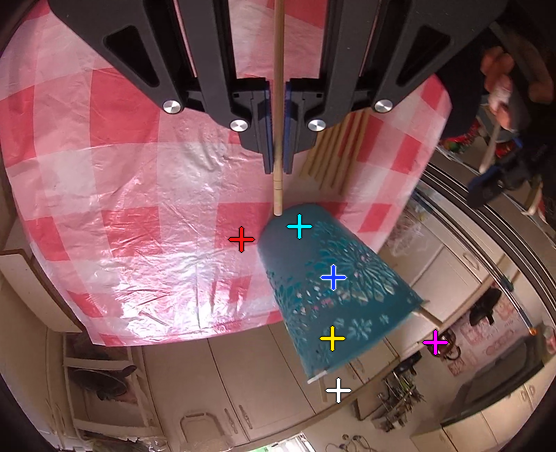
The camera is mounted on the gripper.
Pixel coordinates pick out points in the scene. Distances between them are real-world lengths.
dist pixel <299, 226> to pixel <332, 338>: 11 centimetres.
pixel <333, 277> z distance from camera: 16 centimetres.
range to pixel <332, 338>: 13 centimetres.
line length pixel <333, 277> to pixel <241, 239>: 11 centimetres.
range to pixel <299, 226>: 21 centimetres.
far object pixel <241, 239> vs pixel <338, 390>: Pixel <338, 390>.
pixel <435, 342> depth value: 102 centimetres.
